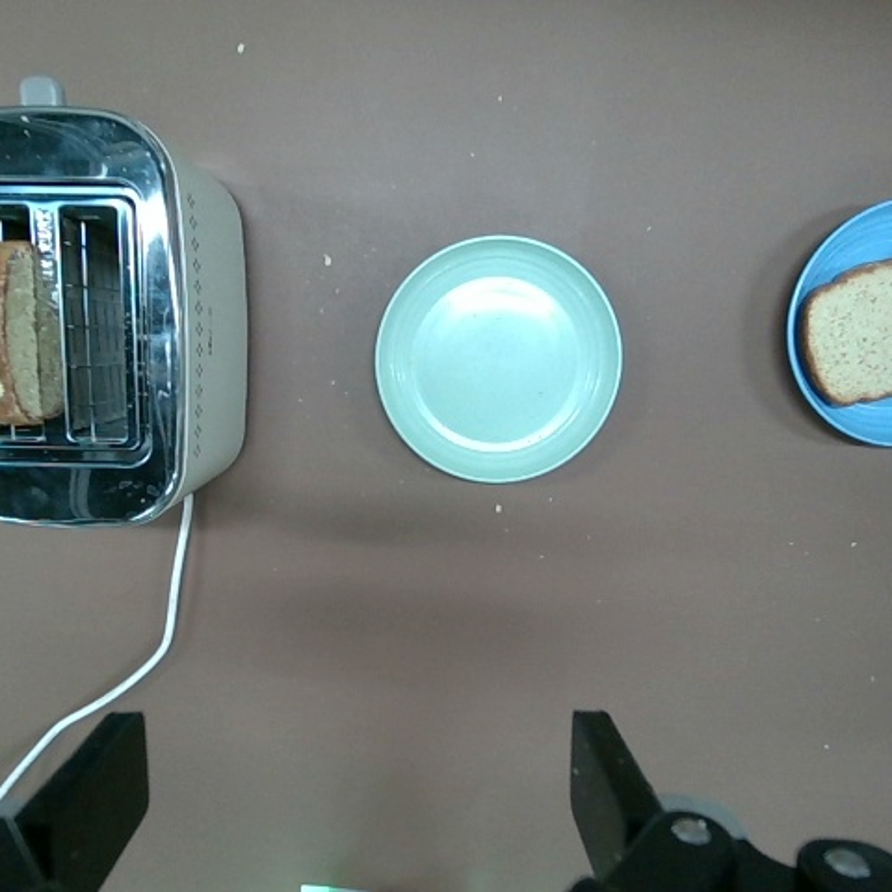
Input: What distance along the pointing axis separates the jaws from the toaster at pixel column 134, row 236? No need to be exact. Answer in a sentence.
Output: Depth-wise, along the approach, the toaster lies in front of the fingers by 10 in.
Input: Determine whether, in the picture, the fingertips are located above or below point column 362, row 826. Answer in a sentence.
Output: In the picture, the fingertips are above point column 362, row 826.
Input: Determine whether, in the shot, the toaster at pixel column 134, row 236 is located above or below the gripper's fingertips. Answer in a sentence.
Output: The toaster at pixel column 134, row 236 appears above the gripper's fingertips in the shot.
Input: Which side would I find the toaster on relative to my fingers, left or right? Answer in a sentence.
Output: To line up with the toaster, the gripper must shift left.
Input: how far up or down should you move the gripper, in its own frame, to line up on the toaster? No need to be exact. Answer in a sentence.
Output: In gripper coordinates, the vertical delta from the gripper's pointing axis to the toaster is 7 in up.
